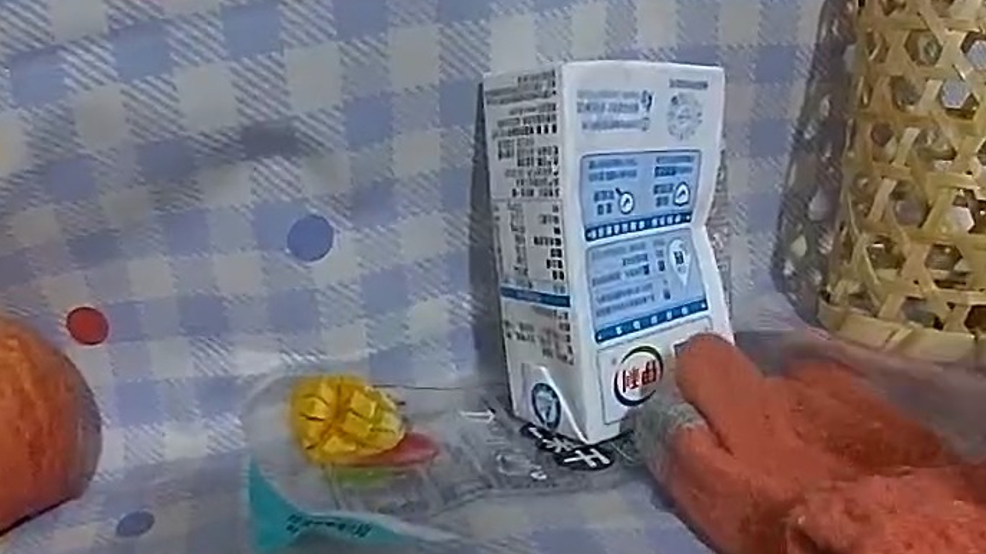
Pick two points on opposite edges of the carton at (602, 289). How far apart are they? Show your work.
Actual size ~ 10.9 cm
Opposite edges: (595, 61), (607, 448)
Size in the image = sqrt((607 - 595)**2 + (448 - 61)**2) = 387 px
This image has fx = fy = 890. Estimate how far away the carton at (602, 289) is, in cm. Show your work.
Depth = focal length * actual size / size in the image = 890 * 10.9 / 387 = 25.1 cm
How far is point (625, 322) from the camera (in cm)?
25.3
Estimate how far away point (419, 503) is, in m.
0.24
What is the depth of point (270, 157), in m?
0.25
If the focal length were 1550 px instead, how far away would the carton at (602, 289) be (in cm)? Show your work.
Depth = focal length * actual size / size in the image = 1550 * 10.9 / 387 = 43.7 cm
